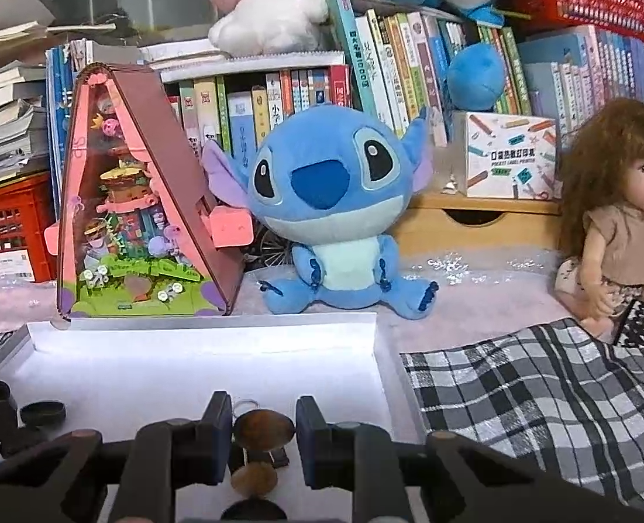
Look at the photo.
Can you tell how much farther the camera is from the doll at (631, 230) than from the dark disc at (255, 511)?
18.6 centimeters
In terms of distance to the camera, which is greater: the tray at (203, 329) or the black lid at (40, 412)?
the tray
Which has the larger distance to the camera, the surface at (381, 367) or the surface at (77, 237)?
the surface at (77, 237)
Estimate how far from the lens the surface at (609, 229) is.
37.8 centimeters
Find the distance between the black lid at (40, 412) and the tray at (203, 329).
13.7 centimeters
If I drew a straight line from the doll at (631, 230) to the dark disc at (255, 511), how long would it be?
43.0 centimeters
